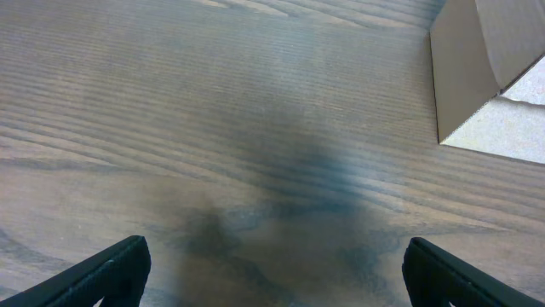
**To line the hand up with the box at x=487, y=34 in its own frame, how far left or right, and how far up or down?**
right: 0.130 metres, up: 0.064 metres

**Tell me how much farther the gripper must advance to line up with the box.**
0.111 metres

